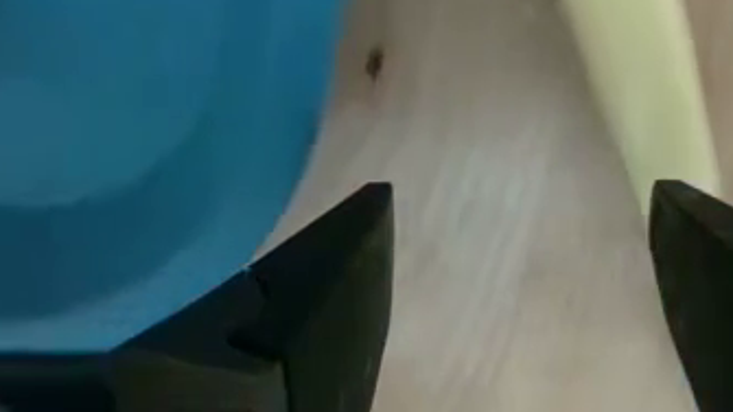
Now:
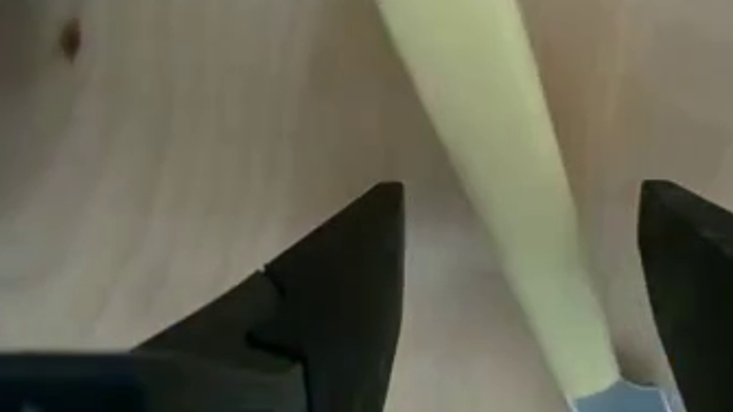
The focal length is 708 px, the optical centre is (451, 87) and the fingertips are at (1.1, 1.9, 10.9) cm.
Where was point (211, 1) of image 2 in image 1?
[492, 34]
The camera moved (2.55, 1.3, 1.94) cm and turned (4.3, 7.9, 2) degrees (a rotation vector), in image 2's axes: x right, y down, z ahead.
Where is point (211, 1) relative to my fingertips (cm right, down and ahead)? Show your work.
Match in image 1: (492, 34)
Lens distortion: small
Corrected for the turn = (492, 34) rotated by (-4.3, -7.9, -2) degrees = (393, 88)
Shift in x = 393 − 211 = 182 px
Pixels from centre = 393 − 451 = -58 px
Depth = (focal length × move right − pixels from centre × move ahead) ÷ shift = (708 × 2.55 − (-58) × 1.94) ÷ 182 = (1805.4 − (-112.52)) ÷ 182 = 1917.92 ÷ 182 = 10.5 cm
Right of the camera = (x − centre x) × depth ÷ focal length = (211 − 451) × 10.5 ÷ 708 = -3.6 cm
Down from the camera = (y − centre y) × depth ÷ focal length = (1 − 87) × 10.5 ÷ 708 = -1.3 cm
From the fingertips = (right, down, depth) − fingertips = (-3.6, -1.3, 10.5) − (1.1, 1.9, 10.9) = (-4.7, -3.2, -0.4) cm
Would the fingertips close on that exact spot? no
